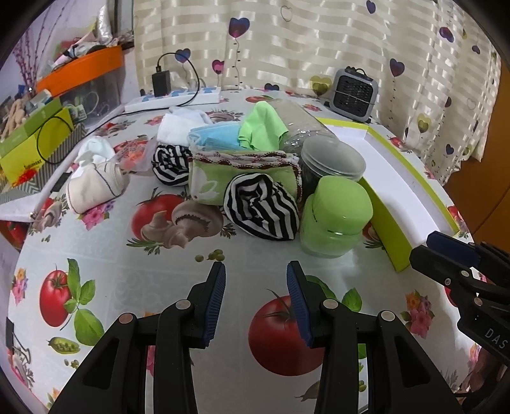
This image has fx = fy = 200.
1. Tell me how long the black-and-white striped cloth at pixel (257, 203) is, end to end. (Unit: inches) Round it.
3 in
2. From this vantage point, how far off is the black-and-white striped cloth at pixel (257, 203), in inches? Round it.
6 in
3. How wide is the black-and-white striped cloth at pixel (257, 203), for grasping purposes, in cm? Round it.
5 cm
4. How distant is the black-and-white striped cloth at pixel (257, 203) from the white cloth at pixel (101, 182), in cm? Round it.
18 cm
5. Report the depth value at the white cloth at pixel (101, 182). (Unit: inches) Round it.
7 in
